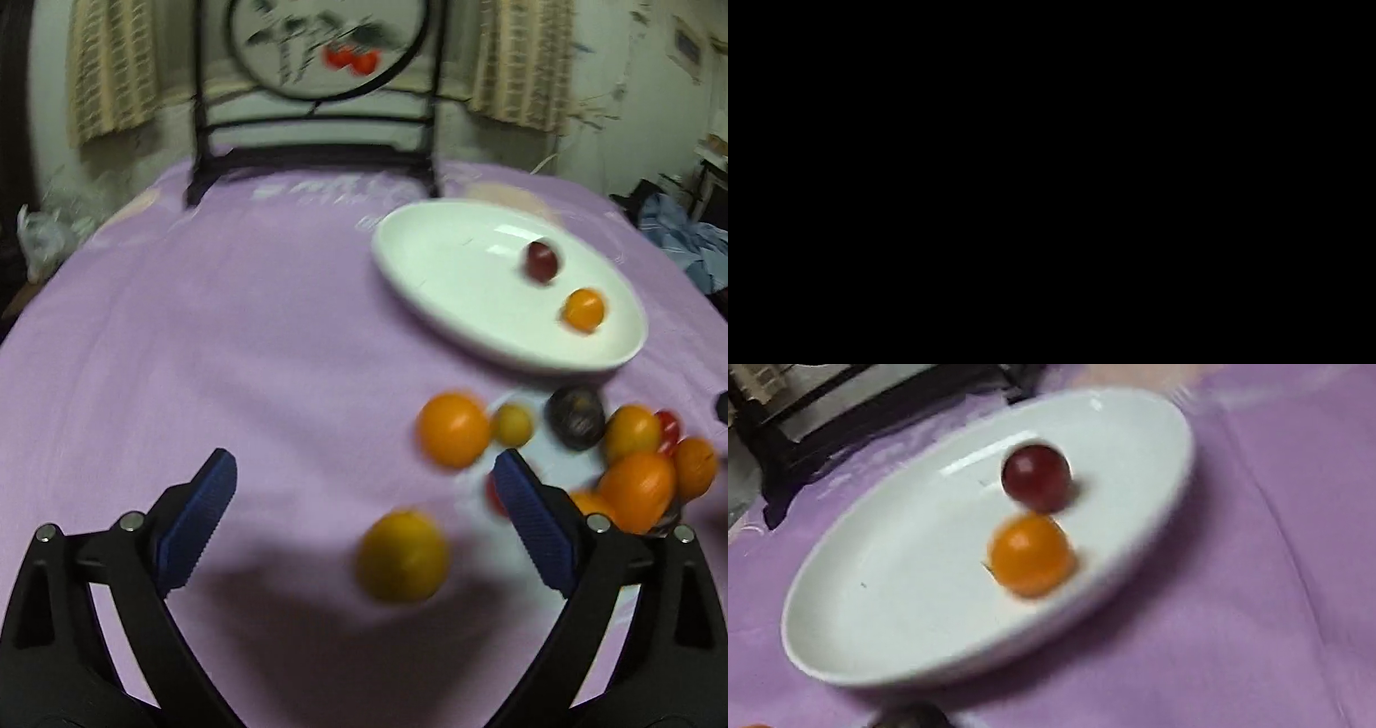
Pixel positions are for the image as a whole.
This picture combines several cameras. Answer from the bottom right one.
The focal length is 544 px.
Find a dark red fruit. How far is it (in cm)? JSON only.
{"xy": [1035, 476], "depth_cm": 28.4}
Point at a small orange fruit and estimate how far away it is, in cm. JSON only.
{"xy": [1032, 554], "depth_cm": 22.9}
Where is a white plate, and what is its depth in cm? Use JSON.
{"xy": [887, 614], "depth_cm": 30.5}
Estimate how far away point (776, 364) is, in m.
1.09
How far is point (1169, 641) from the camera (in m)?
0.21
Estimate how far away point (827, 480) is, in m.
0.58
